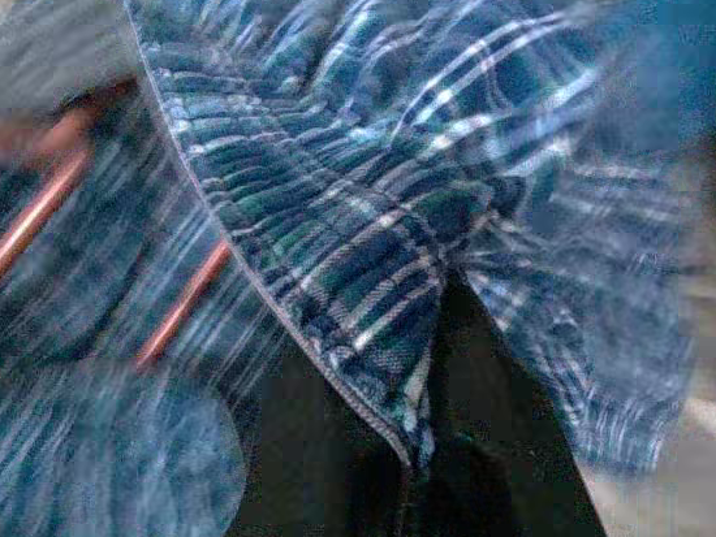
(1) What depth does the camera see the spot at pixel (309, 50) at?
a: 19 cm
b: 11 cm
Solution: b
(2) Quick one: depth of the spot at pixel (495, 167)?
a: 10 cm
b: 18 cm
Solution: a
(3) the depth at the spot at pixel (444, 308)?
a: 7 cm
b: 3 cm
c: 14 cm
Solution: a
